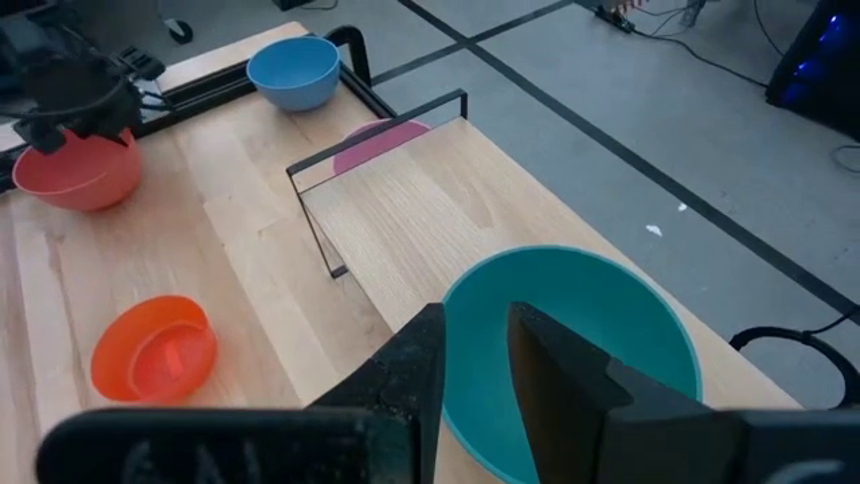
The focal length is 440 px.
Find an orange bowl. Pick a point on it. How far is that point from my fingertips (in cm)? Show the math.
Where the fingertips would meet: at (473, 318), depth ≈ 10.9 cm
Orange bowl: at (156, 348), depth ≈ 49.4 cm
Forward = object depth - fingertip depth = 49.4 - 10.9 = 38.5 cm
Right of the fingertips ≈ -32.6 cm
Down from the fingertips ≈ 10.1 cm
Total distance = √(forward² + right² + down²) = √(38.5² + (-32.6)² + 10.1²) = 51.4 cm
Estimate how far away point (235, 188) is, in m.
0.639
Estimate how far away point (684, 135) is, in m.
1.869
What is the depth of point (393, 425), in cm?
4.4
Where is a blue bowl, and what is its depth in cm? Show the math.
Location: (293, 69)
Edge pixels: (247, 73), (339, 73)
Apparent span = 339 - 247 = 92 px
True span ≈ 14.7 cm
Distance from the camera = focal length · true span / apparent span = 440 · 14.7 / 92 = 70.3 cm
